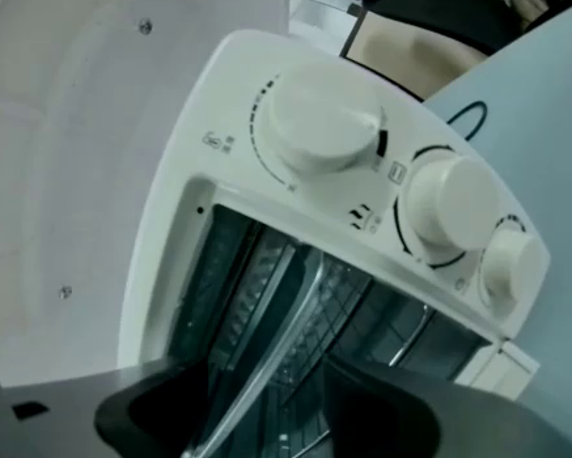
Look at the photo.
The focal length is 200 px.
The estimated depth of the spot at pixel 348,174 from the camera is 75 mm.
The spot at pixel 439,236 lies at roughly 70 mm from the camera.
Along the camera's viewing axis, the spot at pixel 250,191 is 77 mm out.
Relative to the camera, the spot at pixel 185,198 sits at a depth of 76 mm.
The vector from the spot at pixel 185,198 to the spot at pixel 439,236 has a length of 104 mm.
